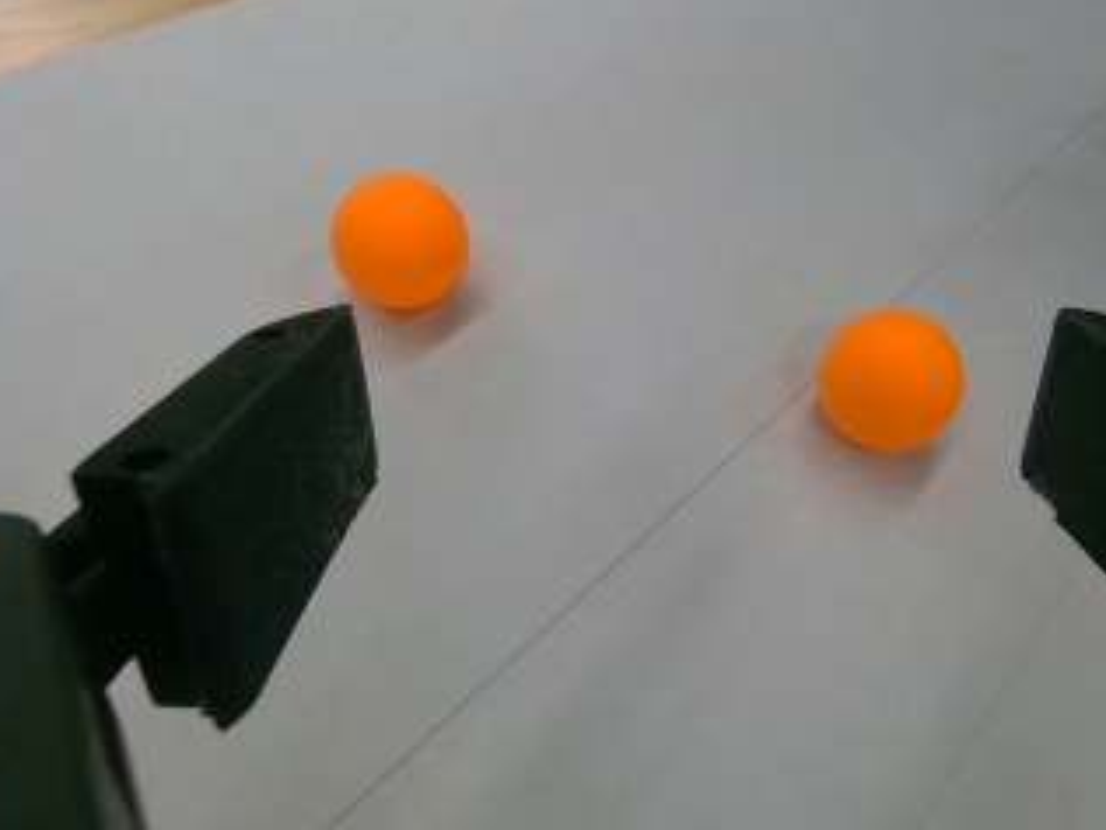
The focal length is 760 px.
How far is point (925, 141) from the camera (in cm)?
32.4
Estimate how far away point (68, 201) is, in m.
0.251
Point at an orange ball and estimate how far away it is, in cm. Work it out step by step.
Position in the image: (400, 239)
Edges: (330, 239), (467, 239)
Size in the image = 467 - 330 = 137 px
Actual size: about 3.8 cm
Depth = focal length * actual size / size in the image = 760 * 3.8 / 137 = 21.1 cm
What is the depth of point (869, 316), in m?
0.212
